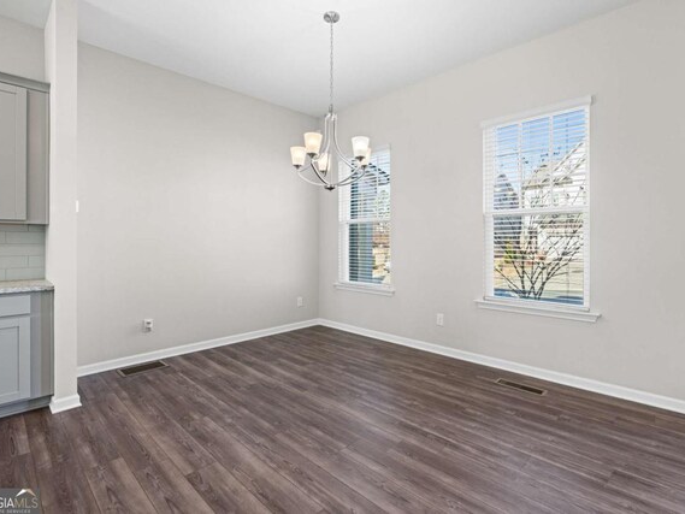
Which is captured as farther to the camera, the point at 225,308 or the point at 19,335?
the point at 225,308

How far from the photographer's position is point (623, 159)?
2941 mm

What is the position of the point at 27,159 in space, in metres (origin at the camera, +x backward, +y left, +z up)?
(-2.85, 2.30, 0.71)

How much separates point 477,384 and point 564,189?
5.97 feet

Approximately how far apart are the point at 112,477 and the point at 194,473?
0.41 m

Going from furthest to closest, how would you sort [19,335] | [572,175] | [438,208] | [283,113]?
[283,113] → [438,208] → [572,175] → [19,335]

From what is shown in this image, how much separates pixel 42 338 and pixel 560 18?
4.61 metres

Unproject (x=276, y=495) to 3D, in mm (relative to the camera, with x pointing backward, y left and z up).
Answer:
(-1863, 318, -1149)

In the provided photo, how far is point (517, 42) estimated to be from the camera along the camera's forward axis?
3.42m

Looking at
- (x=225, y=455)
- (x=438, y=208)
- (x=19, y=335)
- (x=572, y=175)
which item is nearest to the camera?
(x=225, y=455)

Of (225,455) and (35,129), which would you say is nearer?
(225,455)

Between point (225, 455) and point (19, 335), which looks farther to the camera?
point (19, 335)

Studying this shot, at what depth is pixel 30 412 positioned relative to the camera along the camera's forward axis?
108 inches

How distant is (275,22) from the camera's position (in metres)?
3.15

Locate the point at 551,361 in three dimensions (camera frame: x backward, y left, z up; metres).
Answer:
(-3.34, -1.83, -0.92)

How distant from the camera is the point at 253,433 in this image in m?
2.46

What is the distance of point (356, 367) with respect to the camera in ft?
12.2

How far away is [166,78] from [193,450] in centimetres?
356

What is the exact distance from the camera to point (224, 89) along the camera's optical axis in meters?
4.45

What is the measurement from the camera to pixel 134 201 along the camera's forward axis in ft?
12.4

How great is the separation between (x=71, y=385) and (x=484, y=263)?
359cm

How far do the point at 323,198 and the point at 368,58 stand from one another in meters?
2.11

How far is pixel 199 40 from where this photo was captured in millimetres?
3431
